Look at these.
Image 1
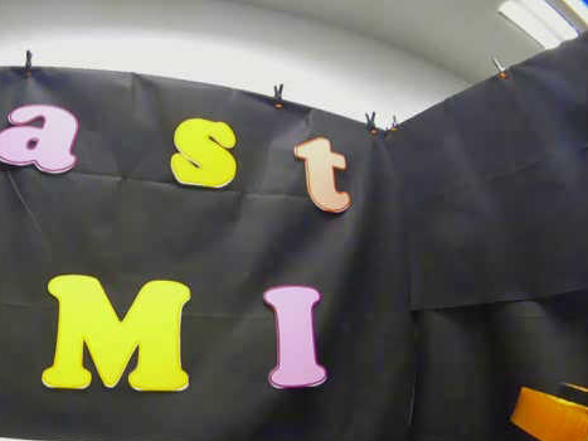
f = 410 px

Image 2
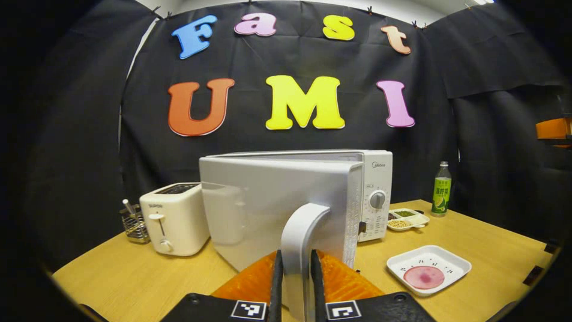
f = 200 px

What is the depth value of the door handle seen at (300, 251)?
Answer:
0.11 m.
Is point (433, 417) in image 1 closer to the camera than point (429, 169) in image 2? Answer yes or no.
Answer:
No.
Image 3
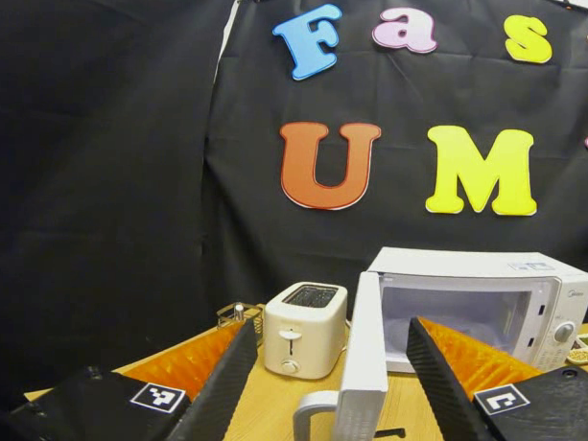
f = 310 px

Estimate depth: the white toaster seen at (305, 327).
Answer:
0.45 m.
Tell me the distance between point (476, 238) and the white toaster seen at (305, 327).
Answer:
0.59 m.
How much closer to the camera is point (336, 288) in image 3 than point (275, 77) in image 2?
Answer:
0.18 m.
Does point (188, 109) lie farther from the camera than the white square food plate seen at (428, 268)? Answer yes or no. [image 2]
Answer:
Yes.
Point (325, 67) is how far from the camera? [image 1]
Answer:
1.71 m.
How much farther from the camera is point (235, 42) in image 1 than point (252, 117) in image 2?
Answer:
0.73 m.
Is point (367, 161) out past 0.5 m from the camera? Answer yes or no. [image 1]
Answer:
Yes.
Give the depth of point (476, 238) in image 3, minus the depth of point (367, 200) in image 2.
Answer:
0.37 m.
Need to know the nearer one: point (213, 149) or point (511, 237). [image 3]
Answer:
Point (511, 237).
